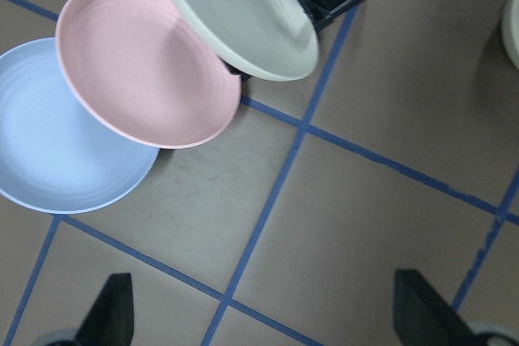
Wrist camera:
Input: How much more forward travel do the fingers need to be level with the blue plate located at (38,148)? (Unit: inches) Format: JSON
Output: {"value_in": 12.8}
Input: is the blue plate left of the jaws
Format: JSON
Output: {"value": true}
